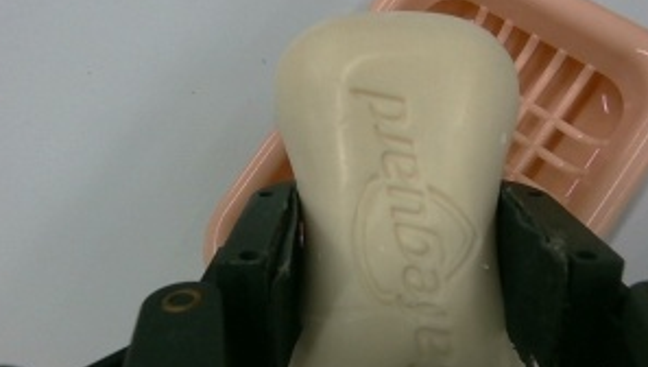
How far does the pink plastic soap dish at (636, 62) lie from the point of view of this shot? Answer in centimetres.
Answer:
11.4
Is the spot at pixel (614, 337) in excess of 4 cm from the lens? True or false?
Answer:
True
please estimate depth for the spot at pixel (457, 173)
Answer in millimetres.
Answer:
84
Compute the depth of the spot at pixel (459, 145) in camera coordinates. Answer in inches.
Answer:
3.3
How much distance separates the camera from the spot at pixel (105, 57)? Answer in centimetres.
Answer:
19.7
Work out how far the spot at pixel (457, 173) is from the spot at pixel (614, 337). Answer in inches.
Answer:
1.4
